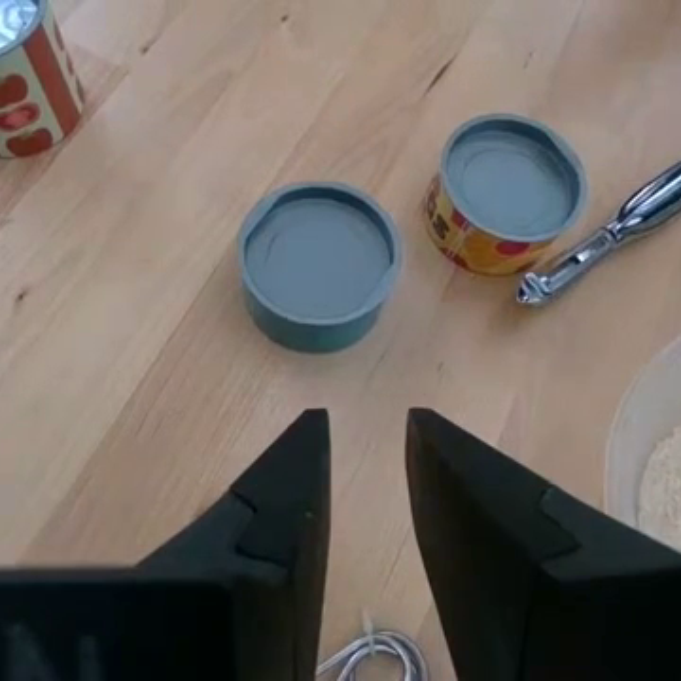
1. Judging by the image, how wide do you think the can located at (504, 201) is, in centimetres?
5.9
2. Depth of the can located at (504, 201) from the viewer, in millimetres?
260
